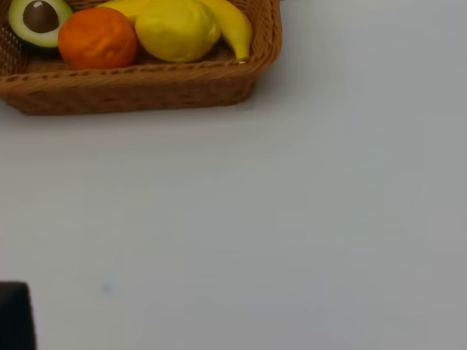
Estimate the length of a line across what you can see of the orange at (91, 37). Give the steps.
Actual size: about 7.3 cm
Opposite edges: (58, 37), (136, 37)
Apparent size = 136 - 58 = 78 px
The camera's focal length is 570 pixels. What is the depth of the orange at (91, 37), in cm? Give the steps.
Distance = focal length * actual size / apparent size = 570 * 7.3 / 78 = 53.3 cm
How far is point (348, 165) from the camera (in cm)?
49.1
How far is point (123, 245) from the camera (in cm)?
45.6
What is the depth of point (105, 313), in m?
0.42
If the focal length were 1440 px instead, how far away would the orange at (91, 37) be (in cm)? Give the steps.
Distance = focal length * actual size / apparent size = 1440 * 7.3 / 78 = 134.8 cm
